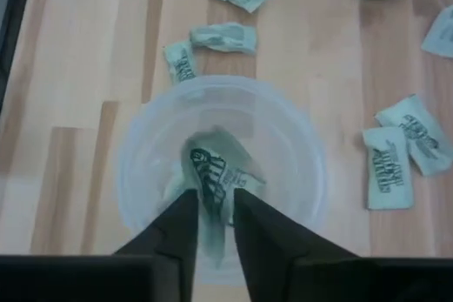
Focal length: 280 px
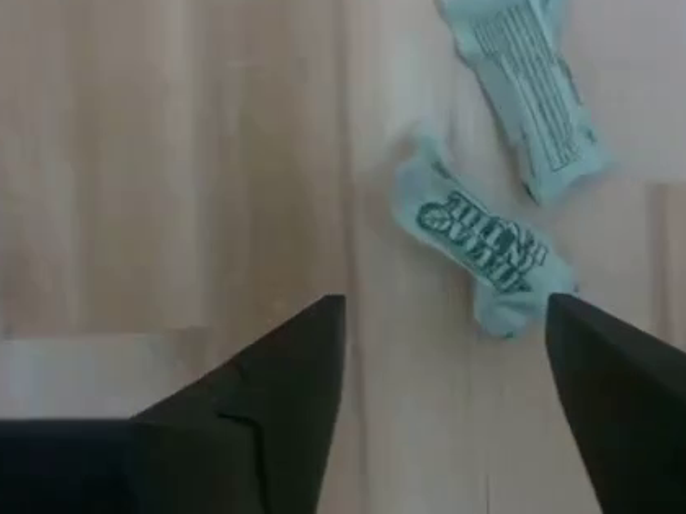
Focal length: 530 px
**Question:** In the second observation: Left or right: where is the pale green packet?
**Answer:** right

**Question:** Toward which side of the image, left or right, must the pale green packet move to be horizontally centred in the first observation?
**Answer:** left

